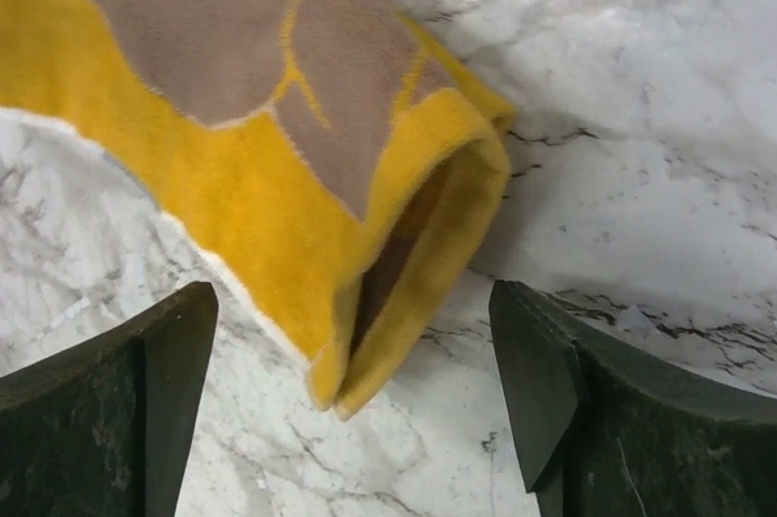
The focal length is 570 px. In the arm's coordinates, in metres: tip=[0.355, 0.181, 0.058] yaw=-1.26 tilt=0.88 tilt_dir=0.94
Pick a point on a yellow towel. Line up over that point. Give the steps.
Yellow towel: at (186, 34)
Where the gripper would land: (367, 285)
Offset right in the image ≈ -0.086 m
Offset up in the image ≈ 0.073 m
Image right, in the arm's axes = (cos(yaw), sin(yaw)) = (cos(-1.26), sin(-1.26)) = (0.306, -0.952)
Image up, in the arm's axes = (-sin(yaw), cos(yaw)) = (0.952, 0.306)
Move = offset right × image right + offset up × image up = -0.086 × (0.306, -0.952) + 0.073 × (0.952, 0.306) = (0.043, 0.104) m
Target = tip + move = (0.355, 0.181) + (0.043, 0.104) = (0.398, 0.285) m
Length of the move = √(0.043² + 0.104²) = 0.113 m
Lined up to begin with (within 0.02 m)? 0.113 ≥ 0.02, so no
